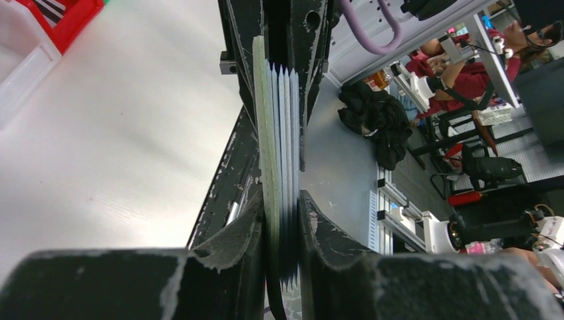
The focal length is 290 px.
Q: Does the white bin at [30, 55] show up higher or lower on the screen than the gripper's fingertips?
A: Higher.
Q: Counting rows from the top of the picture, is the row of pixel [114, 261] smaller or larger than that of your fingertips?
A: Larger.
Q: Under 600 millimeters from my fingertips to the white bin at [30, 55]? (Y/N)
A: Y.
